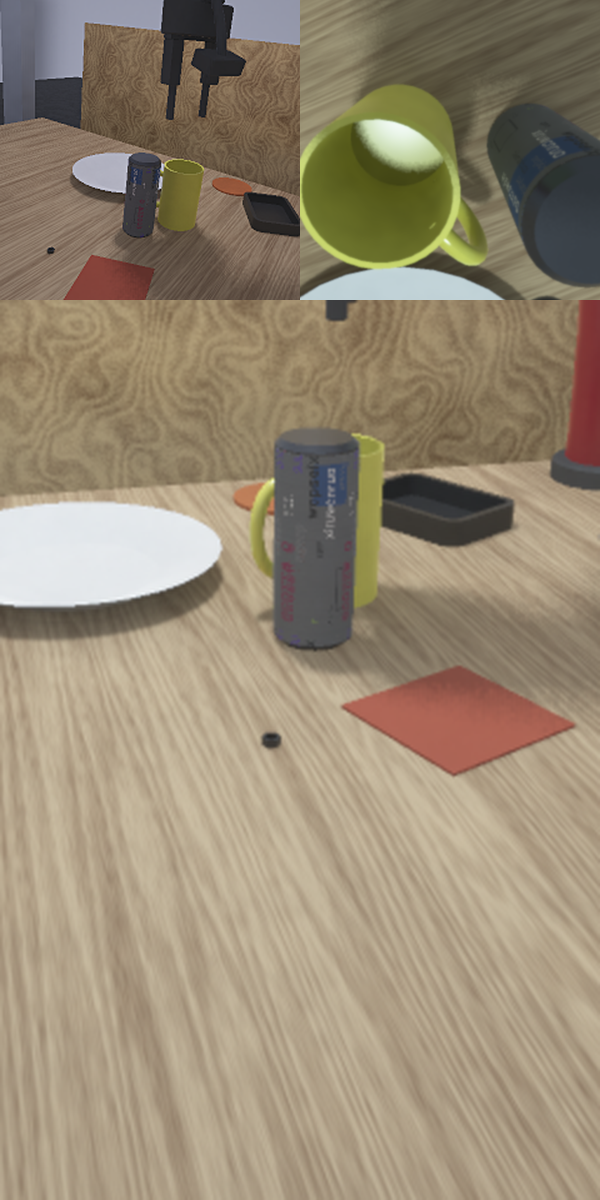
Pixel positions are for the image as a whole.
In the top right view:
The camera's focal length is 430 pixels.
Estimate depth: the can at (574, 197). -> 6.1 inches.
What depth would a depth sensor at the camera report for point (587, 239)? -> 6.3 inches.
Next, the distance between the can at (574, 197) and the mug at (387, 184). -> 6.2 inches.
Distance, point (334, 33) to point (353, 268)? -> 6.4 inches.
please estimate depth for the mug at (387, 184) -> 11.3 inches.
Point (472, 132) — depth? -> 11.2 inches.
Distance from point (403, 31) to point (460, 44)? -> 1.4 inches.
